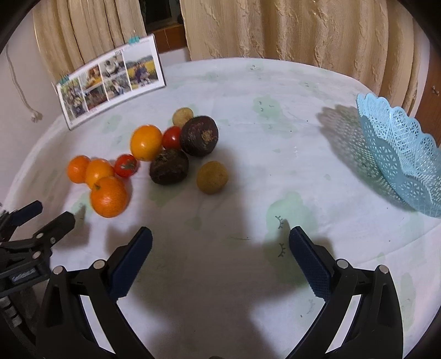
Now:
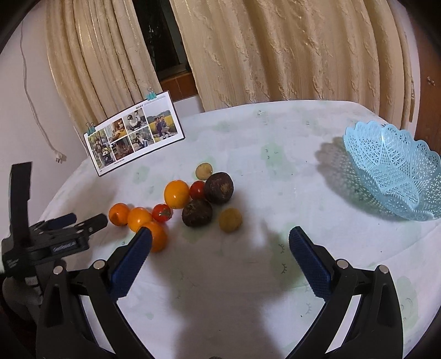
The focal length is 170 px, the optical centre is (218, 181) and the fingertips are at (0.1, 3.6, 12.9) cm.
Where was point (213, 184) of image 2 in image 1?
[193, 128]
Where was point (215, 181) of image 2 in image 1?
[195, 125]
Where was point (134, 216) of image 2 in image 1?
[92, 170]
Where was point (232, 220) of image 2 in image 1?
[214, 177]
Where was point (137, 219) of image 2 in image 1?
[94, 173]
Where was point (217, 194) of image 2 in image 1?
[196, 142]
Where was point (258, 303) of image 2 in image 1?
[247, 298]
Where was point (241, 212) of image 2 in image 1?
[226, 168]
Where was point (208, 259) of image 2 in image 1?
[180, 231]
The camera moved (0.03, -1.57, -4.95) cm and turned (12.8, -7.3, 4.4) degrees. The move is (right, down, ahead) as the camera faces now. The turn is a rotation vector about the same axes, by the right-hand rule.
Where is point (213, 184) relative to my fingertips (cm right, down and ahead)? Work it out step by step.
Match in image 1: (193, 128)
Lens distortion: too large to triangulate
Depth by eye ≈ 21.2 cm
Right of the camera = (x - centre x) × depth / focal length = (213 - 218) × 21.2 / 170 = -0.6 cm
Down from the camera = (y - centre y) × depth / focal length = (184 - 181) × 21.2 / 170 = 0.4 cm
Offset = (right, down, depth) - fingertips = (-0.6, 0.4, 21.2) - (0.1, 3.6, 12.9) = (-0.7, -3.2, 8.3) cm
If I closed now, would that point be between the fingertips? no
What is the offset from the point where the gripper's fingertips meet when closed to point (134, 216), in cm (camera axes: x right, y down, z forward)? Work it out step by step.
Match in image 1: (92, 170)
Lens distortion: too large to triangulate
Depth by eye ≈ 20.3 cm
Right of the camera ≈ -11.1 cm
Down from the camera ≈ 4.7 cm
Offset = (right, down, depth) - fingertips = (-11.1, 4.7, 20.3) - (0.1, 3.6, 12.9) = (-11.2, 1.1, 7.4) cm
If I closed now, would that point be between the fingertips? no
